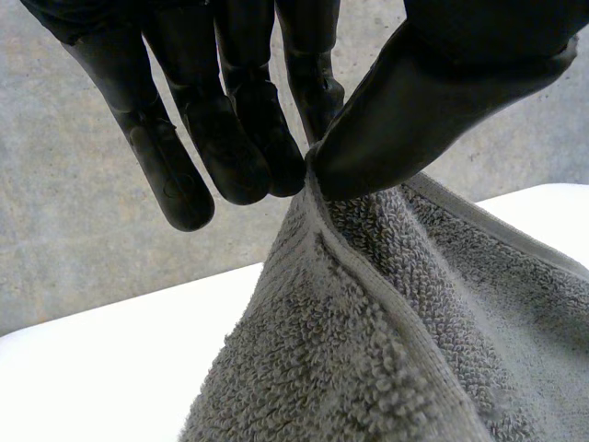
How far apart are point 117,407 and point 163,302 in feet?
0.779

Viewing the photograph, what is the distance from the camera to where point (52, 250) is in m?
0.572

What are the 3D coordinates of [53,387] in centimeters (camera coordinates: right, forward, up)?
(-27.4, 40.5, -18.5)

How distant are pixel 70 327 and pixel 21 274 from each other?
4.60 inches

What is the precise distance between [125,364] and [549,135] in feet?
3.333

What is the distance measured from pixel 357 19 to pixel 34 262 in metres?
0.694

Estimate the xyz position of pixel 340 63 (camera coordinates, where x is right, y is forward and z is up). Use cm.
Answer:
(8.5, 67.0, 29.8)

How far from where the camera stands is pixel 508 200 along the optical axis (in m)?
0.808

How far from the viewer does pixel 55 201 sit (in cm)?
56.1

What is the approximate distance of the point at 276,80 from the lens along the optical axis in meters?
0.637

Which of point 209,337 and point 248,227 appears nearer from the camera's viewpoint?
point 209,337

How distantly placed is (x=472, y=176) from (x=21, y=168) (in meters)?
0.864

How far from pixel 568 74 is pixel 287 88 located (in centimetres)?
70.9

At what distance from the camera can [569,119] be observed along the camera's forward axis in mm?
888

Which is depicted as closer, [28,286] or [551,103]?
[28,286]

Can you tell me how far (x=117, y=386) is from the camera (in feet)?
1.274

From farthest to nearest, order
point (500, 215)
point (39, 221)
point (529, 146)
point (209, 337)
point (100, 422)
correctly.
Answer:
point (529, 146), point (500, 215), point (39, 221), point (209, 337), point (100, 422)

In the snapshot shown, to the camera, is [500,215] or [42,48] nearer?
[42,48]

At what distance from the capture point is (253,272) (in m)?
0.646

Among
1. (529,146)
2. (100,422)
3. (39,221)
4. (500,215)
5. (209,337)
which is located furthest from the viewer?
(529,146)

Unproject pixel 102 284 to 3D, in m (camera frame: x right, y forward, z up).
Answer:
(-0.325, 0.605, -0.103)

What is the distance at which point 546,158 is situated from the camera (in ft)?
2.915

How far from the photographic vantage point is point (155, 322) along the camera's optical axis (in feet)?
1.707
